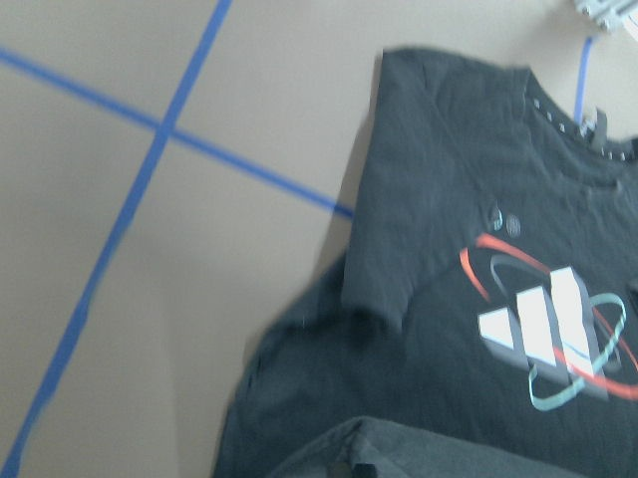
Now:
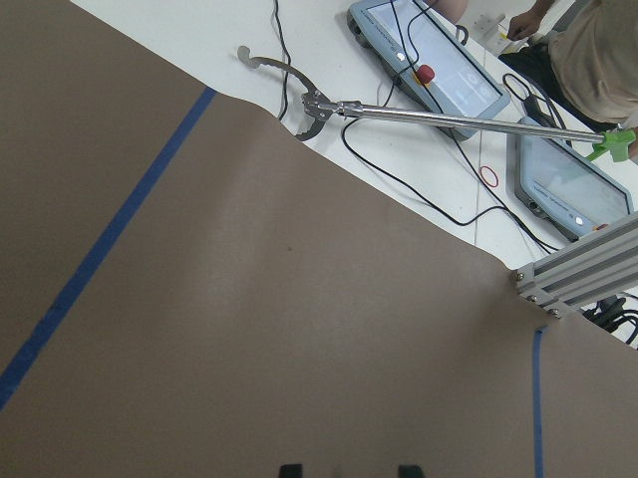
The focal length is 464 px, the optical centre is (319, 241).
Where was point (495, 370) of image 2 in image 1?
[548, 66]
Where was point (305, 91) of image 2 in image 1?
out of view
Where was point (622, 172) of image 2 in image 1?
out of view
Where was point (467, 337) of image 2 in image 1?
[526, 38]
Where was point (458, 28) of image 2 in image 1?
out of view
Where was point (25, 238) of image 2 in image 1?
out of view
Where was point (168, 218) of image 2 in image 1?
out of view
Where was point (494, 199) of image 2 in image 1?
out of view
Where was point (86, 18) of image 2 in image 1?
out of view
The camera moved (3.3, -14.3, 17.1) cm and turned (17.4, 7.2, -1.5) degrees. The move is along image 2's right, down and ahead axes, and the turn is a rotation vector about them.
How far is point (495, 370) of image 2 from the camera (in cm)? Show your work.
Same point in image 1: (548, 66)
Lens distortion: small
With the camera's turn undone = (548, 66) rotated by (-17.4, -7.2, 1.5) degrees = (470, 224)
Parallax in y = 224 - 370 = -146 px
Pixels from centre = 224 - 241 = -17 px
Depth = (focal length * move down - pixels from centre * move ahead) / parallax = (464 * (-14.3) - (-17) * 17.1) / (-146) = (-6635.2 - (-290.7)) / (-146) = -6344.5 / (-146) = 43.5 cm
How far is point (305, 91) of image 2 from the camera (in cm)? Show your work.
Same point in image 1: out of view, so can't triangulate
Depth ≈ 64.7 cm
